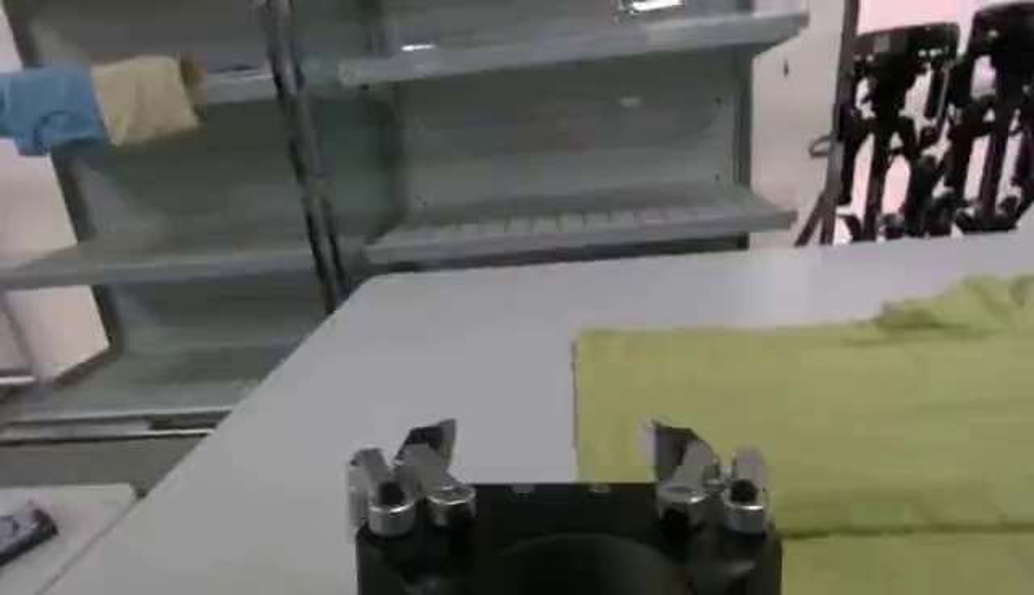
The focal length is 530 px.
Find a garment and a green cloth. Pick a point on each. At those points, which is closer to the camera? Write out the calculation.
Garment: at (49, 102), depth ≈ 104.4 cm
Green cloth: at (881, 406), depth ≈ 34.8 cm
Comparison: 34.8 < 104.4
Answer: green cloth
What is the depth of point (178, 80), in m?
1.036
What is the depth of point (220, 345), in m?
1.568
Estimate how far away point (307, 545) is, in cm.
29.5
